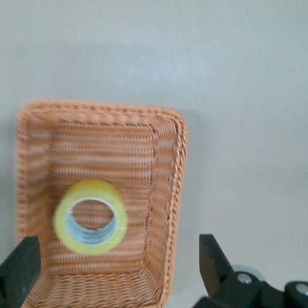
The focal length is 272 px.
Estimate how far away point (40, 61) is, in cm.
41.1
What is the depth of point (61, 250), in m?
0.464
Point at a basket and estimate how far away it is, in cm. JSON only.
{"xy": [100, 141], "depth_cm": 43.9}
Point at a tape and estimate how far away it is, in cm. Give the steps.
Location: (90, 188)
Endpoints: (82, 181), (97, 255)
Span in the image = sqrt((97 - 82)^2 + (255 - 181)^2) = 76 px
Actual span: about 11.9 cm
Depth = focal length * actual span / span in the image = 272 * 11.9 / 76 = 42.6 cm
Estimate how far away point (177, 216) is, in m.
0.415
